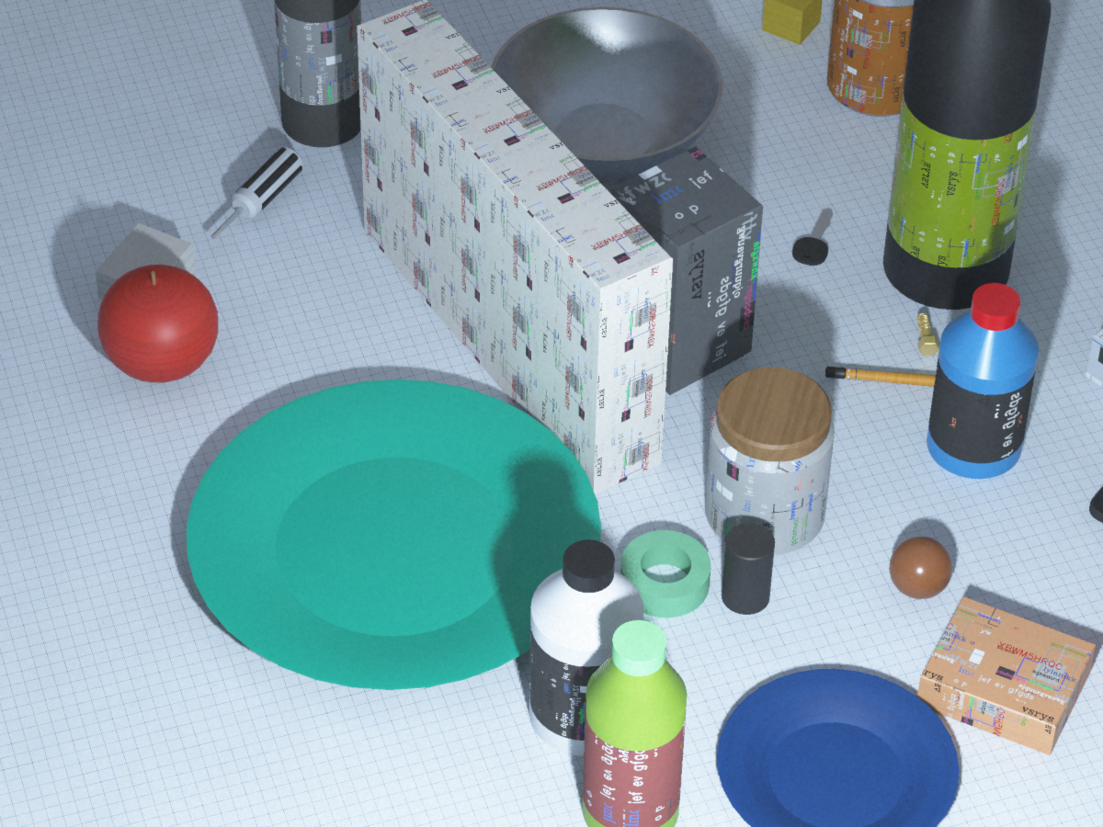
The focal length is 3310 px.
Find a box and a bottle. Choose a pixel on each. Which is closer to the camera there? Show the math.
Box: at (514, 243), depth ≈ 209.5 cm
Bottle: at (634, 733), depth ≈ 187.3 cm
Comparison: 187.3 < 209.5
Closer: bottle
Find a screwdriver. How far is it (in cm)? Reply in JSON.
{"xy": [264, 186], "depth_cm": 231.3}
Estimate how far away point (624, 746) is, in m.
1.883
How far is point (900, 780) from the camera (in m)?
1.984
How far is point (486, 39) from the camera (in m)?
2.457
